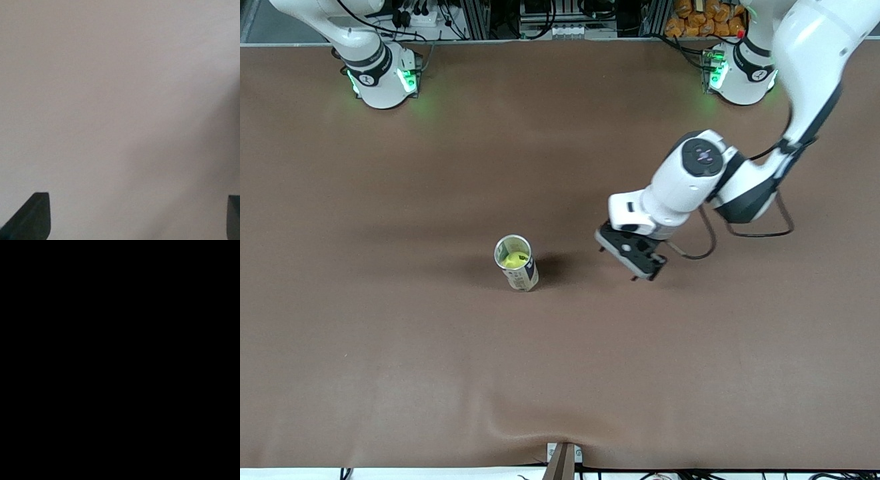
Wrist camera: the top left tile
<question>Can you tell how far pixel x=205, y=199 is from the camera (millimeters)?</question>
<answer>302 millimeters</answer>
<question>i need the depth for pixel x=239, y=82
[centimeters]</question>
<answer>31.0 centimeters</answer>
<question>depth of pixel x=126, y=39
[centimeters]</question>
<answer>32.2 centimeters</answer>
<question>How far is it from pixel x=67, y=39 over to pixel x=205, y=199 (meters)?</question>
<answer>0.221 meters</answer>
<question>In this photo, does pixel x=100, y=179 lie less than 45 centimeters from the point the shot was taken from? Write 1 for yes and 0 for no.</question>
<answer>1</answer>
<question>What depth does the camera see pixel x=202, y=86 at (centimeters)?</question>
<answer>31.2 centimeters</answer>
